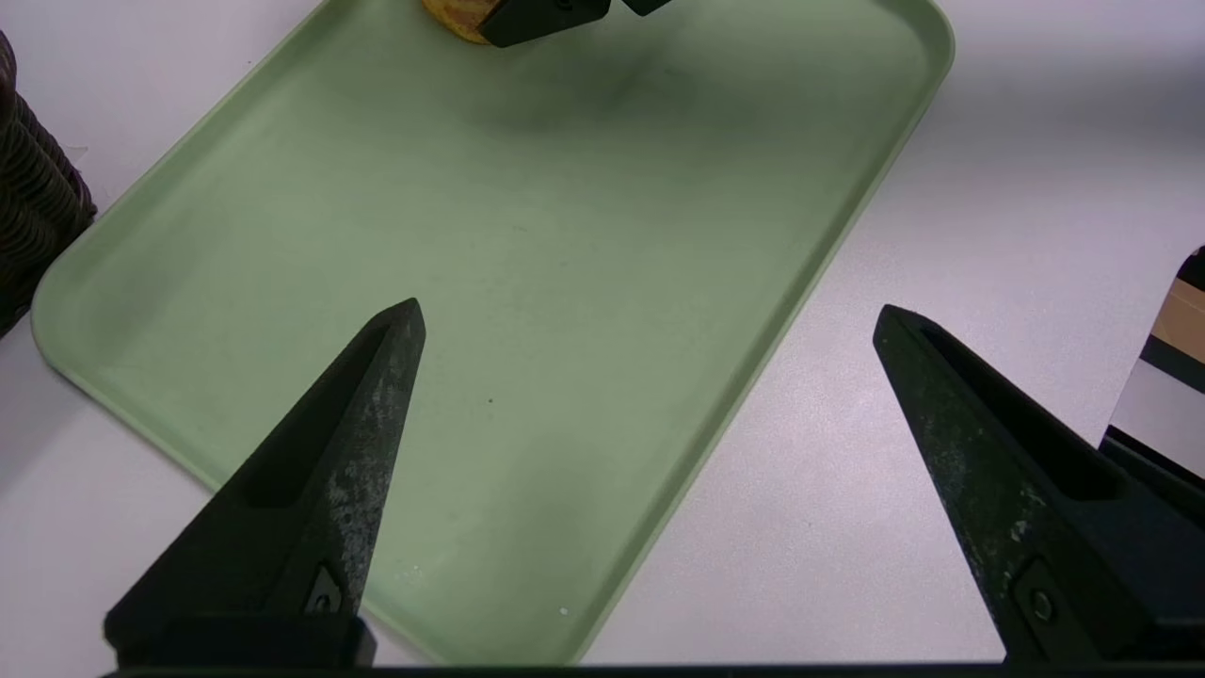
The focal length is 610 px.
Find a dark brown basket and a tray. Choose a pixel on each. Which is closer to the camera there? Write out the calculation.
Dark brown basket: pixel (48, 210), depth ≈ 23.5 cm
Tray: pixel (596, 185), depth ≈ 28.2 cm
Comparison: 23.5 < 28.2
Closer: dark brown basket
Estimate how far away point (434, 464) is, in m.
0.247
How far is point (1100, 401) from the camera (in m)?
0.266
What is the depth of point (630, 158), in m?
0.286
